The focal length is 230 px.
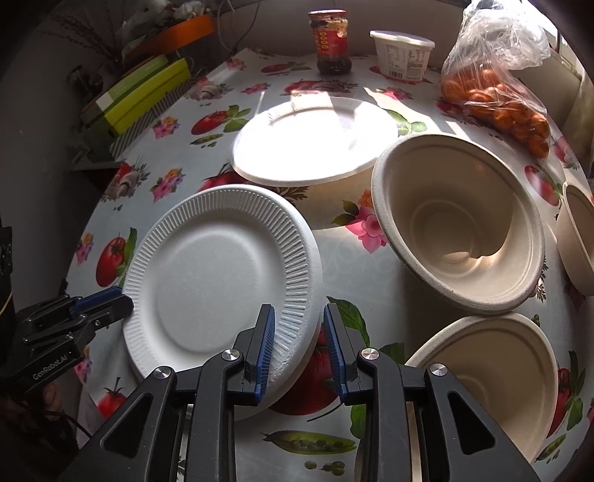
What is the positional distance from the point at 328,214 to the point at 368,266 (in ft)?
0.174

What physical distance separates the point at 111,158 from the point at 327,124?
477 mm

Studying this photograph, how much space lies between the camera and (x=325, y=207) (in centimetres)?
18.2

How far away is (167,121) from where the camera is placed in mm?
325

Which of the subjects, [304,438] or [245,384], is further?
[304,438]

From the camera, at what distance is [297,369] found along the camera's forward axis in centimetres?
11.8

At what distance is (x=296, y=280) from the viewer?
0.133 metres

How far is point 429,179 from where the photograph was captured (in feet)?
0.485

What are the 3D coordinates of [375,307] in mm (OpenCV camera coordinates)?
(51, 36, 139)

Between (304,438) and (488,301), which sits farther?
(304,438)

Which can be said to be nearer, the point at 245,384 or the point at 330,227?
the point at 245,384

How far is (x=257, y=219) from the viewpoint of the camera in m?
0.160

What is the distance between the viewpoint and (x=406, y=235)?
0.482 feet

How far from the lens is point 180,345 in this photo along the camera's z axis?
0.145 m

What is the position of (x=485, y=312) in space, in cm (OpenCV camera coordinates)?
(9.3, 3.0, 8.1)

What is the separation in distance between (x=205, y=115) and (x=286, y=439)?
43.9 cm

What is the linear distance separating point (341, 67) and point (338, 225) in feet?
1.128
